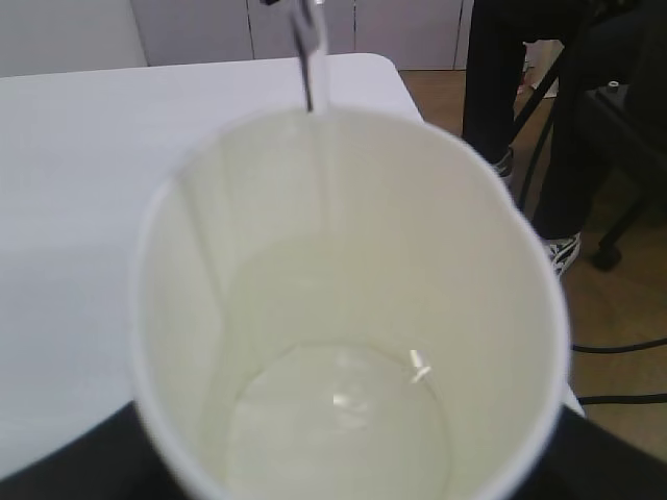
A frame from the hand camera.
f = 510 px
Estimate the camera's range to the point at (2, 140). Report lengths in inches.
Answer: 15.5 in
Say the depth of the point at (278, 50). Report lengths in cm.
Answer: 170.1 cm
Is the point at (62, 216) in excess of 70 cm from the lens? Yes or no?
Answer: no
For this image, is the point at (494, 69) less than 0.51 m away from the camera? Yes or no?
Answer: no
